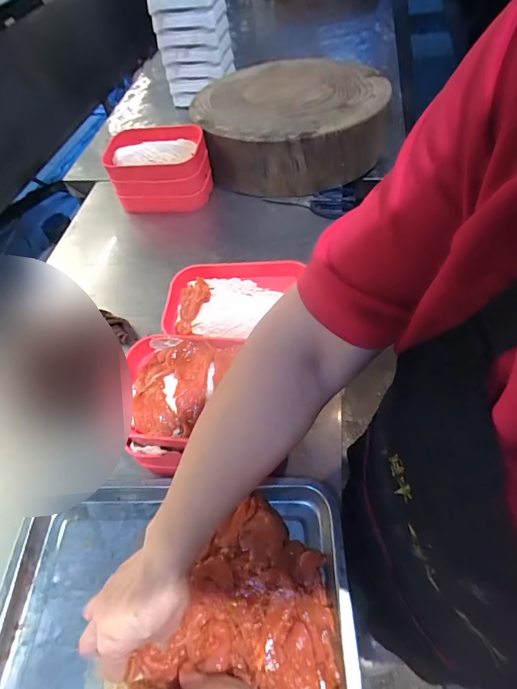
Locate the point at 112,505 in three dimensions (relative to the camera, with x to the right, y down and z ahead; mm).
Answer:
(-171, 188, 456)

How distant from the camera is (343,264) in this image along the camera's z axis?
0.248 meters

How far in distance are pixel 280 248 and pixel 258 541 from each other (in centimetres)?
48.8

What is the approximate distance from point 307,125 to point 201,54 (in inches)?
14.42

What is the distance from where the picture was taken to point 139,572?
326 millimetres

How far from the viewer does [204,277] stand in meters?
0.524

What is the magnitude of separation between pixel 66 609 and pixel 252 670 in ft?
0.652

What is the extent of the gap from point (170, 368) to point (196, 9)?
801 mm

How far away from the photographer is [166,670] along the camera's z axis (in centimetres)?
35.7

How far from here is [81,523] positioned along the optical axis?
446mm

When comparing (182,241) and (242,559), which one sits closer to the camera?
(242,559)

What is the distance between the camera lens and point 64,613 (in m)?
0.394

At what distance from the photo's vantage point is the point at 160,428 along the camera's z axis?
15.78 inches

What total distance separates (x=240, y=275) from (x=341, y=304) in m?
0.296

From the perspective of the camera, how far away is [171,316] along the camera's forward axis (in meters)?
0.507

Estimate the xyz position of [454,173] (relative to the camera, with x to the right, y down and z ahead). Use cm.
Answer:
(10.0, -8.7, 20.3)

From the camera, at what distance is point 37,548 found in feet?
1.404

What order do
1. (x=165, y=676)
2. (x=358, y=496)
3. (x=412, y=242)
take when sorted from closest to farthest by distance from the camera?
(x=412, y=242) → (x=165, y=676) → (x=358, y=496)

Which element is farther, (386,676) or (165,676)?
(386,676)

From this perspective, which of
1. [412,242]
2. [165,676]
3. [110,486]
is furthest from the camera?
[110,486]

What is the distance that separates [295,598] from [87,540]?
0.235 m

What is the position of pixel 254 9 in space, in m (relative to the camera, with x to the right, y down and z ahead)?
(-0.014, -1.188, 1.418)

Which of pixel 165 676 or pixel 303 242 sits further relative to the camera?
pixel 303 242
